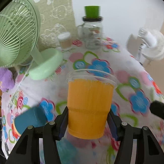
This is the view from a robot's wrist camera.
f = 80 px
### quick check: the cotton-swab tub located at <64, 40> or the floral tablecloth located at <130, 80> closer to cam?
floral tablecloth

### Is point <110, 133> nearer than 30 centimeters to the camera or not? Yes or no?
Yes.

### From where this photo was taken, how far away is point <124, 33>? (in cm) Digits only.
43.5

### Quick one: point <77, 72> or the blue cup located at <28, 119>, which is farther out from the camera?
point <77, 72>

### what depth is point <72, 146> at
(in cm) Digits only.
14.4

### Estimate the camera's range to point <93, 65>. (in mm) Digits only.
262

